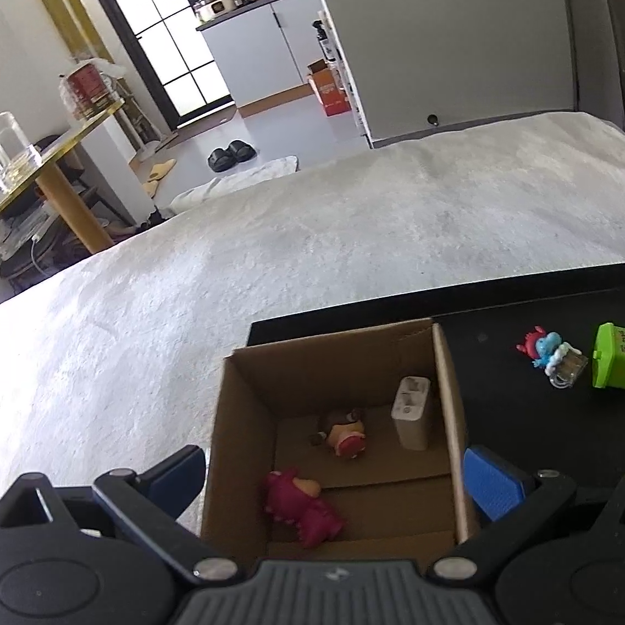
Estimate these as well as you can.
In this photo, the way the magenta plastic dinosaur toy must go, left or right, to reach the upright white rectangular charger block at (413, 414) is right.
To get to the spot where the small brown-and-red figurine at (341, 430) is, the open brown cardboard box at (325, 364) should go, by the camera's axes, 0.012 m right, 0.048 m down and 0.010 m forward.
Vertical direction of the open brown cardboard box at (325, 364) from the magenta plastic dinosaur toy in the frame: up
